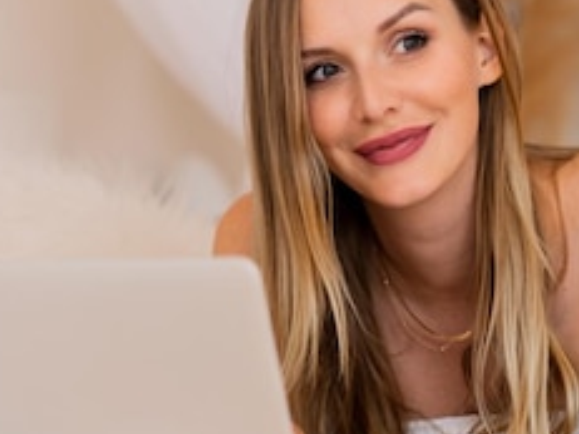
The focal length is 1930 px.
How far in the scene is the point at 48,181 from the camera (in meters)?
2.44

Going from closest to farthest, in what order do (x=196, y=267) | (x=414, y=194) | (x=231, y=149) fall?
(x=196, y=267)
(x=414, y=194)
(x=231, y=149)

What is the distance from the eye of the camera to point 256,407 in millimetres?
1289

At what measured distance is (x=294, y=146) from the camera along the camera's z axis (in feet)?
6.35

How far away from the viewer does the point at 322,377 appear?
6.67 feet

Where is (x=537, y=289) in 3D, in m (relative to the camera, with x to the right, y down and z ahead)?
(0.25, 0.07, 1.96)

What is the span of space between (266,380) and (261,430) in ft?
0.14

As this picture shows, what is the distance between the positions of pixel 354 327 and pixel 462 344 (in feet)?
0.45

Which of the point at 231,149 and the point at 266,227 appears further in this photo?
the point at 231,149

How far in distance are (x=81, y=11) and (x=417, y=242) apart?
1911mm

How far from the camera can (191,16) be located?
273 centimetres

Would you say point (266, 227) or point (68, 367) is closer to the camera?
point (68, 367)

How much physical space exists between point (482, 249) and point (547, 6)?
2.28 meters

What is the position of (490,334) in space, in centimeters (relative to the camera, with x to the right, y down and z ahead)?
(20, 12, 196)

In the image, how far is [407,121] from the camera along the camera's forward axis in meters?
1.93

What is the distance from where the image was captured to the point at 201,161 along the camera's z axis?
3.58m

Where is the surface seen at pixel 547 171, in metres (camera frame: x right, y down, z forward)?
(0.29, -0.05, 2.14)

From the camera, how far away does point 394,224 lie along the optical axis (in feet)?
6.95

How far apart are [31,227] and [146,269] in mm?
1086

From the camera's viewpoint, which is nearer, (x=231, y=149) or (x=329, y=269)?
(x=329, y=269)

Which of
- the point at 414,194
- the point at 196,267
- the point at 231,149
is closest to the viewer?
the point at 196,267

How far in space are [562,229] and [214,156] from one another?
202cm

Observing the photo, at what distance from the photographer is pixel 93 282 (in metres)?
1.31
